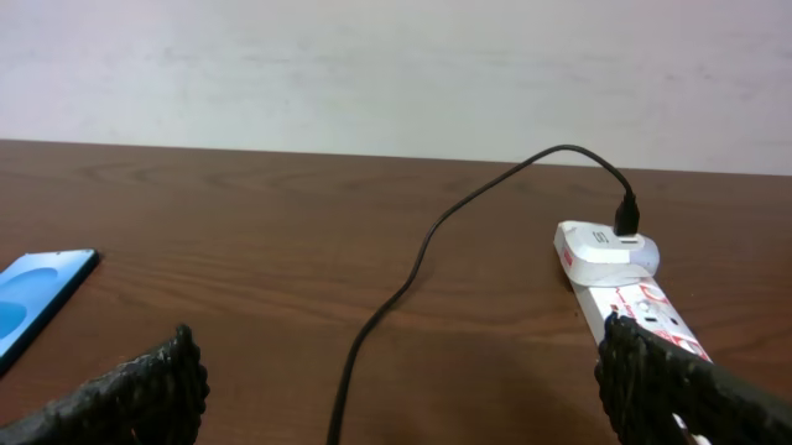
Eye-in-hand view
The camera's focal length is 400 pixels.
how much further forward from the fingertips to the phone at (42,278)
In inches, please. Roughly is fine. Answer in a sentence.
The axial distance from the jaws to the phone at (42,278) is 9 inches.

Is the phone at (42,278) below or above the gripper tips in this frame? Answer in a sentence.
In the frame, the phone at (42,278) is above the gripper tips.

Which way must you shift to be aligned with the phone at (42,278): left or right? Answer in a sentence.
In this image, the phone at (42,278) sits on the gripper's left.

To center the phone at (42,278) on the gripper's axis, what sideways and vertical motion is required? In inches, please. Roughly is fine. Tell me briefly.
The gripper should go 13 inches left and 5 inches down.

